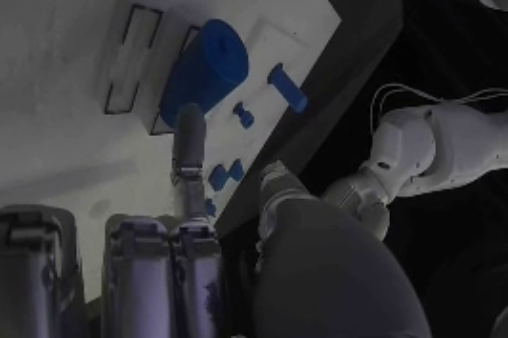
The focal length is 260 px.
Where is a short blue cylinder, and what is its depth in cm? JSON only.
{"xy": [214, 62], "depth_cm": 12.6}
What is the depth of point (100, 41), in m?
0.12
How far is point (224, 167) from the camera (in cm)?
32.5
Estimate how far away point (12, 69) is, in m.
0.09
